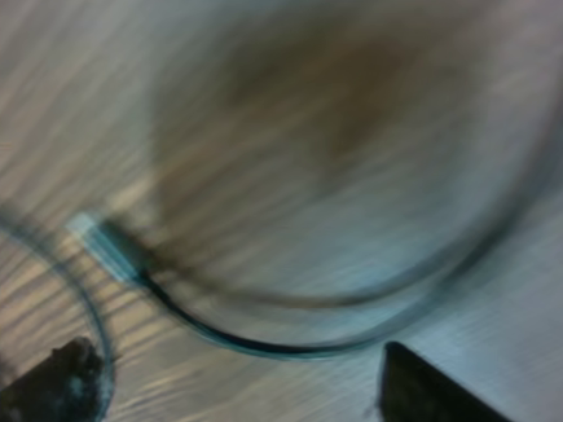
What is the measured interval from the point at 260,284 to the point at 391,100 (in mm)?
73

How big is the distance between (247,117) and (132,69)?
36 millimetres

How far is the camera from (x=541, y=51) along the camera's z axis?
0.113 metres

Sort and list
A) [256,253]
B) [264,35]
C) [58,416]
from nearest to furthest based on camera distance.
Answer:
[58,416] < [264,35] < [256,253]

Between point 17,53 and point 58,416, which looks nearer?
point 58,416

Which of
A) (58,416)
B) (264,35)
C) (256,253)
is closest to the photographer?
(58,416)

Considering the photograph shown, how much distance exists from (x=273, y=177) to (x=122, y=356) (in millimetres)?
99

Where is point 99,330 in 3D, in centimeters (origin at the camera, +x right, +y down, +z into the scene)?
(-7.2, 4.7, 16.1)

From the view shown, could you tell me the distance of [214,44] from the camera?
115 mm

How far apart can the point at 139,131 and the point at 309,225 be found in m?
0.061

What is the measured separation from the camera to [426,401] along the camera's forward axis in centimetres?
7.4

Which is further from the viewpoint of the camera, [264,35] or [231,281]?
[231,281]

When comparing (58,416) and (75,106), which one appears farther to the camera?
(75,106)

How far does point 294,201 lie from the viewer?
0.134 m

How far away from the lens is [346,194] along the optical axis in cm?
13.2

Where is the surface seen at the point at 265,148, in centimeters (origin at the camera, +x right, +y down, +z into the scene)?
(-0.5, -1.9, 12.7)

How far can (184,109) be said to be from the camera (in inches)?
4.84

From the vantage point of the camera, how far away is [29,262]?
14.9 centimetres

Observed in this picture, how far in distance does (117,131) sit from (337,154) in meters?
0.068

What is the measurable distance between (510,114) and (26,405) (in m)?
0.131

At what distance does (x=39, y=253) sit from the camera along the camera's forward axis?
14.7 centimetres

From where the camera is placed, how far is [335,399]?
0.553ft

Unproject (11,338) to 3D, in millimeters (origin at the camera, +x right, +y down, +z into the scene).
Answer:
(-112, 53, 165)
